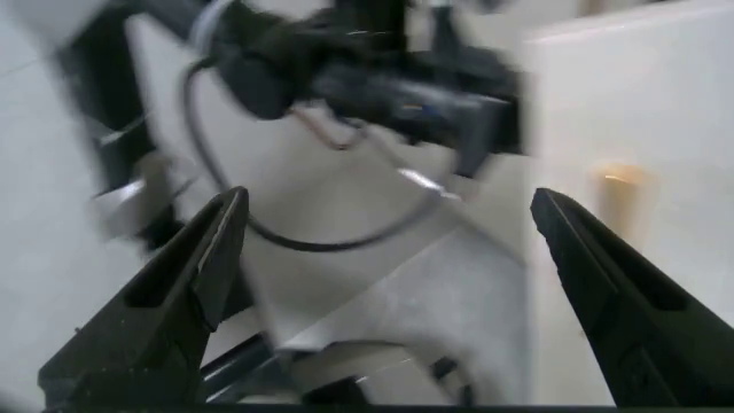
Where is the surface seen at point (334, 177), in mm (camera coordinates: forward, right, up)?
(880, -71, 65)

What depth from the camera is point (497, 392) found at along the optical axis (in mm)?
722

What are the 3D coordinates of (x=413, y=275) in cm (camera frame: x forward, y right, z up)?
(97.5, 12.6, -18.3)

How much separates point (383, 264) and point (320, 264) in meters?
0.18

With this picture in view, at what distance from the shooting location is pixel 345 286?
1.02 meters

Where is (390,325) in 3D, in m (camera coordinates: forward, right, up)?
(0.894, 0.061, -0.285)

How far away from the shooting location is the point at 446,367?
785 millimetres

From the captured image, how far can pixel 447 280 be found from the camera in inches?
36.73

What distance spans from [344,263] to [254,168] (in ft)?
1.19

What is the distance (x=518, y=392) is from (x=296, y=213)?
591 mm

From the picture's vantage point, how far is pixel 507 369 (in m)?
0.74

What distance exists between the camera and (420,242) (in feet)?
3.42

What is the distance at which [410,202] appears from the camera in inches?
39.77

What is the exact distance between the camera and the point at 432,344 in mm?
825

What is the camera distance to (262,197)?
838mm

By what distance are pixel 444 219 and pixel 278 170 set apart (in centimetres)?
49.8

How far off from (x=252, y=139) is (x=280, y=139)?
0.182 ft

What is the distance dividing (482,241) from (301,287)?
1.604 ft
